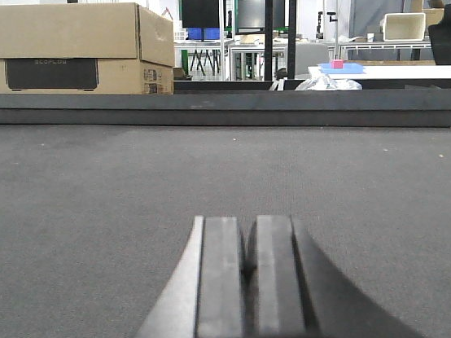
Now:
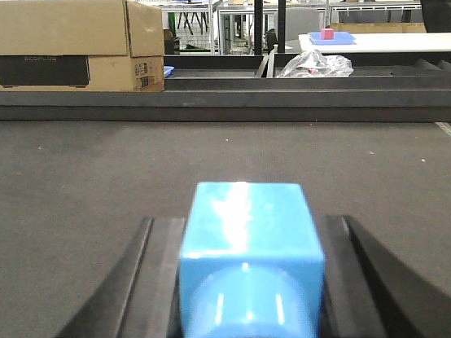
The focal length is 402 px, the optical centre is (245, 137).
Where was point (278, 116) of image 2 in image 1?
[288, 120]
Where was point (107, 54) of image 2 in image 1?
[117, 57]
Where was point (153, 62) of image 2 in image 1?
[162, 71]
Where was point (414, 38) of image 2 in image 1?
[424, 69]
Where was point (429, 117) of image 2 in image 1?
[445, 122]
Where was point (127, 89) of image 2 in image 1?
[135, 92]
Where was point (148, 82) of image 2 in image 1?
[157, 90]
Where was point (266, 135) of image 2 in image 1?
[275, 136]
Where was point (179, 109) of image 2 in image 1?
[186, 112]
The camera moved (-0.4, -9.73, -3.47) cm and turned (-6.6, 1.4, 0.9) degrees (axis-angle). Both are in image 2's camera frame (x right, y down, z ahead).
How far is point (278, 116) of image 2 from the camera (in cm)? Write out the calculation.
Match in image 1: (288, 120)
Lens distortion: small
Corrected for the turn = (288, 120) rotated by (6.6, -1.4, -0.9) degrees = (278, 73)
Shift in y = 73 - 116 = -43 px
Pixels from centre = 73 - 137 = -64 px
Depth = (focal length · move down - pixels from centre · move ahead) / shift = (402 · (-9.73) - (-64) · (-3.47)) / (-43) = (-3911.46 - 222.08) / (-43) = -4133.54 / (-43) = 96.1 cm
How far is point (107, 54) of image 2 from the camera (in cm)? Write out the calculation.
Match in image 1: (117, 57)
Lens distortion: small
Corrected for the turn = (117, 57) rotated by (6.6, -1.4, -0.9) degrees = (100, 9)
Shift in y = 9 - 54 = -45 px
Pixels from centre = 9 - 137 = -128 px
Depth = (focal length · move down - pixels from centre · move ahead) / shift = (402 · (-9.73) - (-128) · (-3.47)) / (-45) = (-3911.46 - 444.16) / (-45) = -4355.62 / (-45) = 96.8 cm
